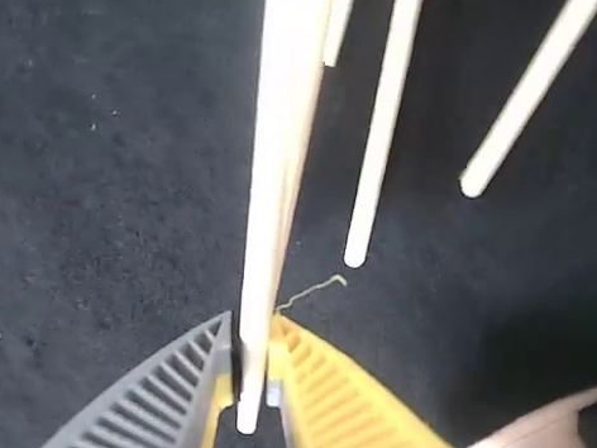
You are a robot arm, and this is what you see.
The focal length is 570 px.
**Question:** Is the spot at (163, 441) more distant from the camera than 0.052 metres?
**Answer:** yes

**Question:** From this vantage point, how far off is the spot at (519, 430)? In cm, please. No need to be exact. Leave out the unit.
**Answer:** 17

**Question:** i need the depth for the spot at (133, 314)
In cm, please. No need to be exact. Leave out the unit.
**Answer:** 18

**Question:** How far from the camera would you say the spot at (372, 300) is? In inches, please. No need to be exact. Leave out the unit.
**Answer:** 6

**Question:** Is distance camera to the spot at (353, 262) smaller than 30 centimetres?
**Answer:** yes

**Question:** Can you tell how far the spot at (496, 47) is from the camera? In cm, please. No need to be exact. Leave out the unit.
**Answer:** 14

